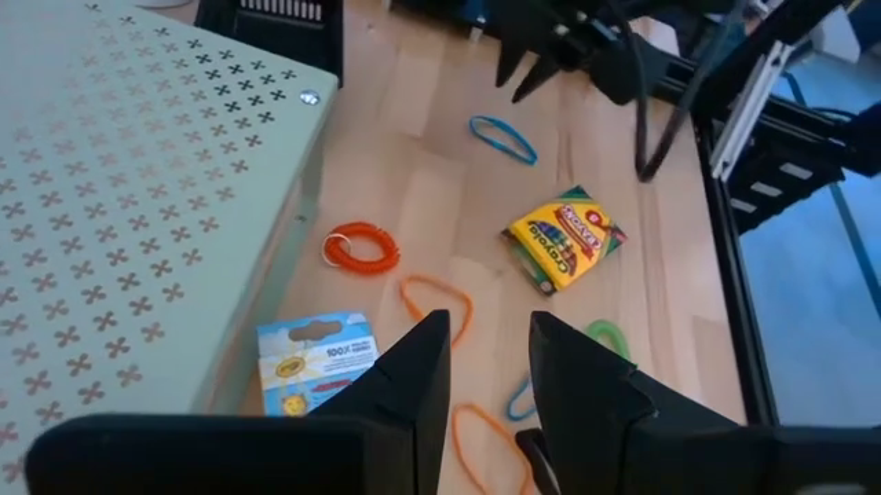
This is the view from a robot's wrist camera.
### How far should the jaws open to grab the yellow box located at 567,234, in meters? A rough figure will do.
0.07 meters, roughly.

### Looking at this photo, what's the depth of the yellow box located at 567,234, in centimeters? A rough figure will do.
Maybe 40 centimeters.

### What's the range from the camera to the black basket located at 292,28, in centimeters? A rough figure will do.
It's roughly 43 centimeters from the lens.

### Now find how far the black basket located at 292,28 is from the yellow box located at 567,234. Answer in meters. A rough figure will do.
Around 0.33 meters.

